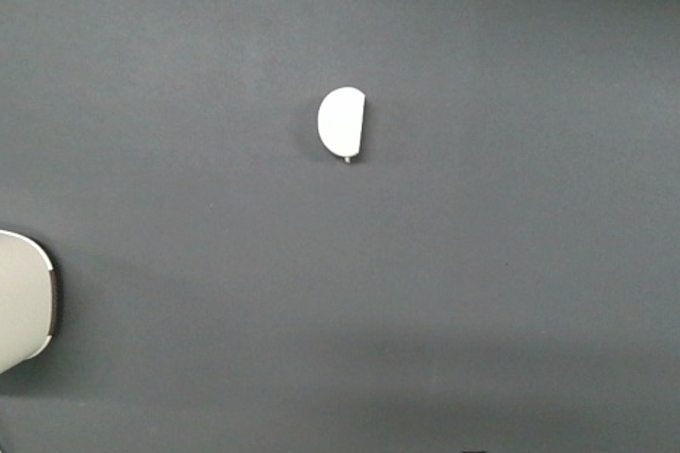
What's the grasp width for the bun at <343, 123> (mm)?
44 millimeters
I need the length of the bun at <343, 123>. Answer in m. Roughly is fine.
0.06 meters
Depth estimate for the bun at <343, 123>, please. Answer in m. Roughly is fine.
0.53 meters
